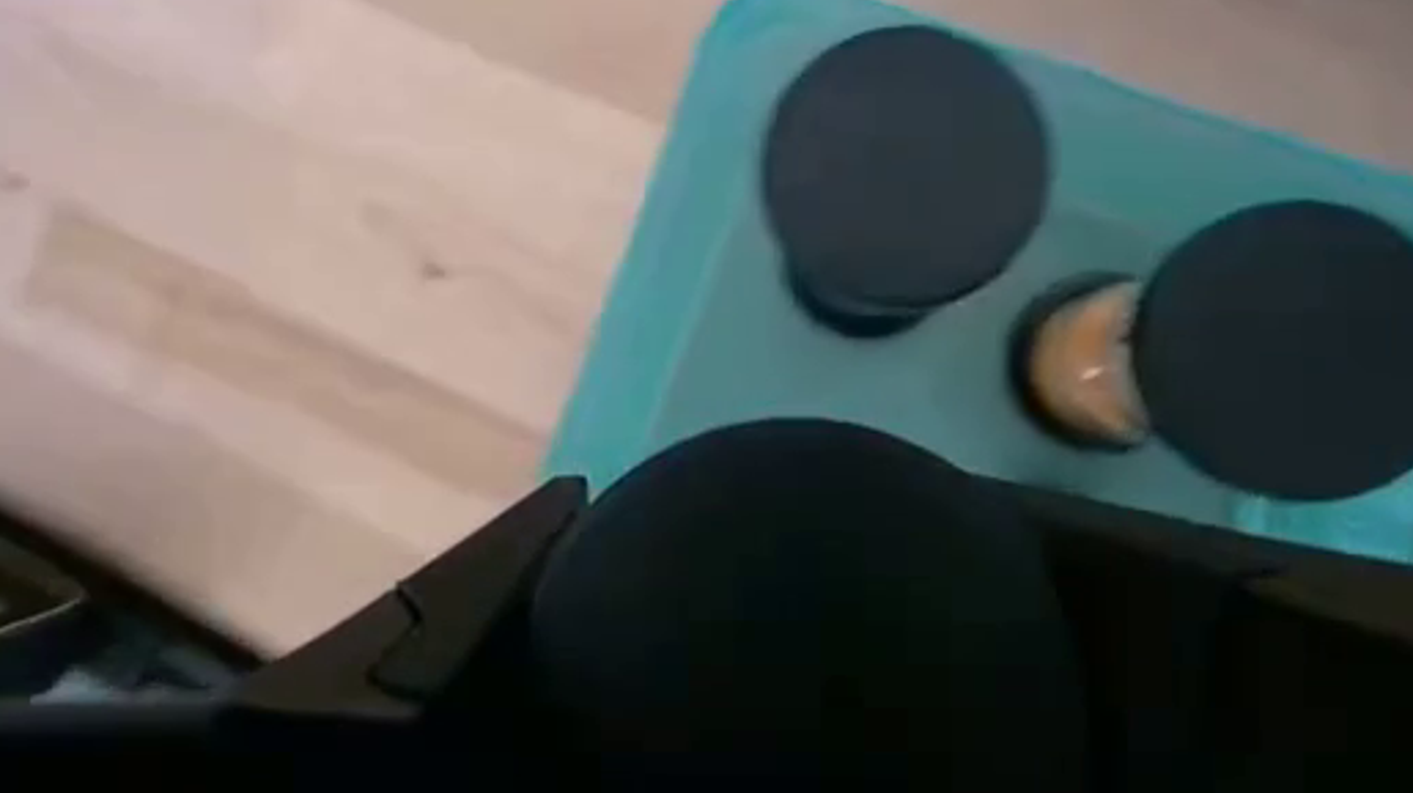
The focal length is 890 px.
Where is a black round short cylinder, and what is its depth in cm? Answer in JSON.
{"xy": [904, 157], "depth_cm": 14.3}
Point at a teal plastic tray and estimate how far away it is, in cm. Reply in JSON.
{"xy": [709, 355], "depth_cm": 25.0}
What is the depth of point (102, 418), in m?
0.278
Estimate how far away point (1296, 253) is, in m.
0.135
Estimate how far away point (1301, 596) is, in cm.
5.9
